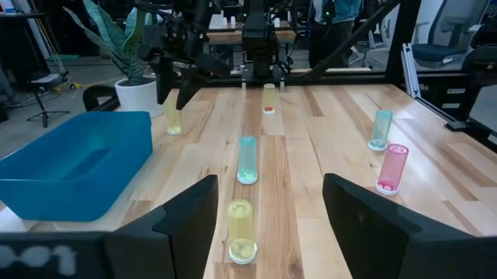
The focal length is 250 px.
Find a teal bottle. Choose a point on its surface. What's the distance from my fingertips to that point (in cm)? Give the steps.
Where the fingertips would meet: pixel (273, 186), depth ≈ 11.0 cm
Teal bottle: pixel (248, 160), depth ≈ 33.8 cm
Forward = object depth − fingertip depth = 33.8 − 11.0 = 22.8 cm
Right of the fingertips ≈ -1.3 cm
Down from the fingertips ≈ 0.4 cm
Total distance = √(forward² + right² + down²) = √(22.8² + (-1.3)² + 0.4²) = 22.8 cm
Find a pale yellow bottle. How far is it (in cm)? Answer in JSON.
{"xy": [241, 231], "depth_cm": 22.6}
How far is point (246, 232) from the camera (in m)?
0.228
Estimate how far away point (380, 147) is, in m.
0.416
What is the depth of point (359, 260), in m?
0.077
